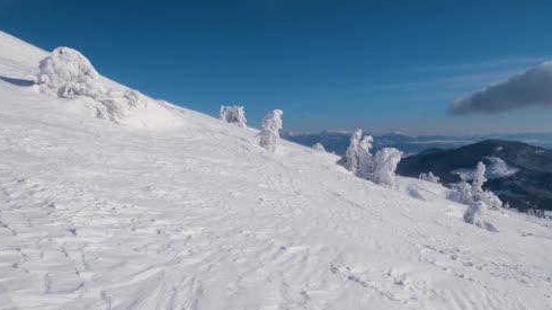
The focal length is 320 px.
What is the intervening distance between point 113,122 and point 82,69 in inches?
268

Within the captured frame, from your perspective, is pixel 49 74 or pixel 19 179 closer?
pixel 19 179

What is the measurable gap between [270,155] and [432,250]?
823 inches

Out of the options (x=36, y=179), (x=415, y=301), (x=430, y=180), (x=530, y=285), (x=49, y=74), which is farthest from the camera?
(x=430, y=180)

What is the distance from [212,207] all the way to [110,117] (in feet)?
55.7

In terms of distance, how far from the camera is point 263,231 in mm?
11905

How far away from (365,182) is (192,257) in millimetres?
29537

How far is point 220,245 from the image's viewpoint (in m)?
9.77

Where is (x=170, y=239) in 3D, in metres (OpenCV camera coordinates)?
(-3.09, 2.49, 9.37)

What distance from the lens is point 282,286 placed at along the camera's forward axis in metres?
8.05

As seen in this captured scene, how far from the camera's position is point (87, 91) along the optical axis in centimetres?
2648

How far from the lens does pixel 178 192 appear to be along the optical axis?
14.0 meters

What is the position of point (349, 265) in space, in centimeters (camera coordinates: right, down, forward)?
(241, 361, 1044)

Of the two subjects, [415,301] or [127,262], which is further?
[415,301]

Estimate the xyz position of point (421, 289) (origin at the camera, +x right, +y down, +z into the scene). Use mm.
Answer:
(4568, 4208, 10006)

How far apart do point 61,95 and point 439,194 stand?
56.3 m

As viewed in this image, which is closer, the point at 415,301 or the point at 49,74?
the point at 415,301

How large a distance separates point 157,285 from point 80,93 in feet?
82.4

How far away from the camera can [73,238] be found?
7962 mm

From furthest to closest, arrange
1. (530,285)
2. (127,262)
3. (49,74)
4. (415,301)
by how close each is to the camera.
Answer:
(49,74) → (530,285) → (415,301) → (127,262)

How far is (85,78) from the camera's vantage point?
27.3 metres

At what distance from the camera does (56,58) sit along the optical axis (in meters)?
26.9

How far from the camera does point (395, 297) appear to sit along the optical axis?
29.2 feet
